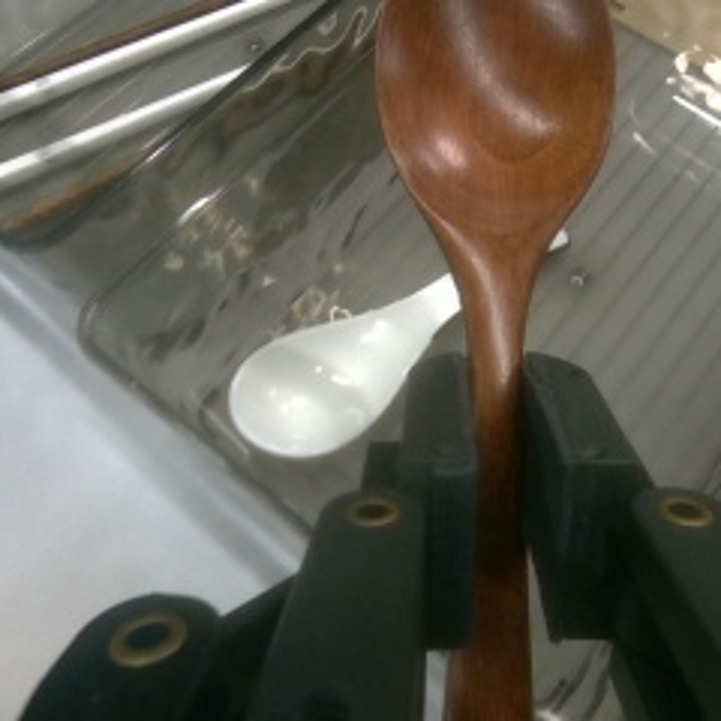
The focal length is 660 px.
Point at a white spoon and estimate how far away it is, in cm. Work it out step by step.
Location: (325, 383)
Edge pixels: (331, 321), (369, 426)
Apparent size = √((369 − 331)² + (426 − 321)²) = 112 px
Real size ≈ 3.8 cm
Distance from the camera = focal length × real size ÷ apparent size = 660 × 3.8 ÷ 112 = 22.4 cm
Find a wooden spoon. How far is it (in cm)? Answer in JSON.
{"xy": [500, 181], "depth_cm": 8.8}
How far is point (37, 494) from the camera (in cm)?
21.3
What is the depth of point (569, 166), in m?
0.088
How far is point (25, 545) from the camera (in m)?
0.207
